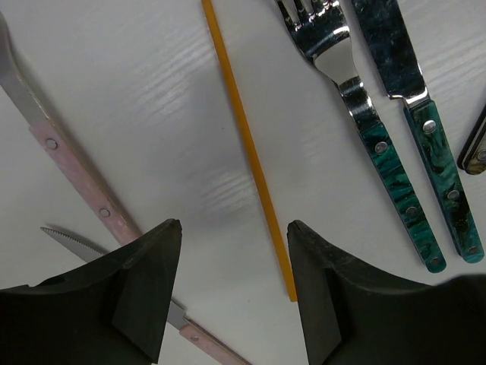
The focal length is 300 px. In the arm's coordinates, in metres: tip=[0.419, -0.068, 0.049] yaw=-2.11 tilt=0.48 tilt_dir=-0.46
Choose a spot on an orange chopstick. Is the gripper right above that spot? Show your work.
Orange chopstick: at (228, 76)
Where the gripper would land: (237, 194)
Error right in the image: about -0.002 m
Error up in the image: about 0.066 m
Image right, in the arm's axes = (cos(yaw), sin(yaw)) = (cos(-2.11), sin(-2.11)) = (-0.513, -0.858)
Image up, in the arm's axes = (-sin(yaw), cos(yaw)) = (0.858, -0.513)
Move = error right * image right + error up * image up = -0.002 * (-0.513, -0.858) + 0.066 * (0.858, -0.513) = (0.058, -0.032) m
Target = tip + move = (0.419, -0.068) + (0.058, -0.032) = (0.477, -0.100) m
Distance to move = sqrt(0.058^2 + (-0.032)^2) = 0.066 m
Lined up (within 0.02 m)? 0.066 >= 0.02, so no
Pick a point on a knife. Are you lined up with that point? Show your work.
Knife: at (380, 19)
Where the gripper would land: (237, 194)
Error right in the image: about 0.065 m
Error up in the image: about 0.089 m
Image right, in the arm's axes = (cos(yaw), sin(yaw)) = (cos(-2.11), sin(-2.11)) = (-0.513, -0.858)
Image up, in the arm's axes = (-sin(yaw), cos(yaw)) = (0.858, -0.513)
Move = error right * image right + error up * image up = 0.065 * (-0.513, -0.858) + 0.089 * (0.858, -0.513) = (0.043, -0.101) m
Target = tip + move = (0.419, -0.068) + (0.043, -0.101) = (0.462, -0.169) m
Distance to move = sqrt(0.043^2 + (-0.101)^2) = 0.110 m
Lined up (within 0.02 m)? 0.110 >= 0.02, so no
